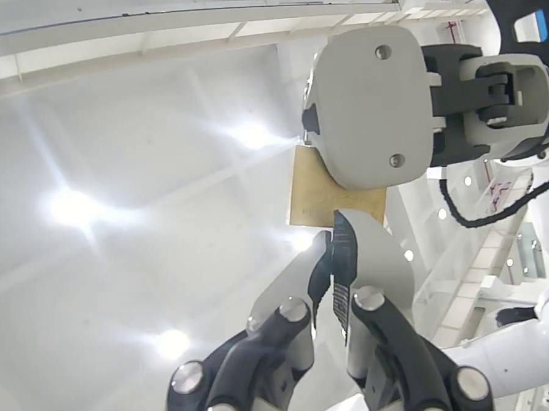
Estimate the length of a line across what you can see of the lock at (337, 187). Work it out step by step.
True span ≈ 4.1 cm
Edge pixels: (291, 184), (385, 192)
Span in the image = √((385 − 291)² + (192 − 184)²) = 94 px
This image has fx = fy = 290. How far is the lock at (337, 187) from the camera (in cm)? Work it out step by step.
Distance = focal length × true span / span in the image = 290 × 4.1 / 94 = 12.6 cm
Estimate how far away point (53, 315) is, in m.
2.80
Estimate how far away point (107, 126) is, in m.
2.97
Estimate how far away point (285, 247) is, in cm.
415.3
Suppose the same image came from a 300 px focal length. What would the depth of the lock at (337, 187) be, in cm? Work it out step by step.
Distance = focal length × true span / span in the image = 300 × 4.1 / 94 = 13.1 cm
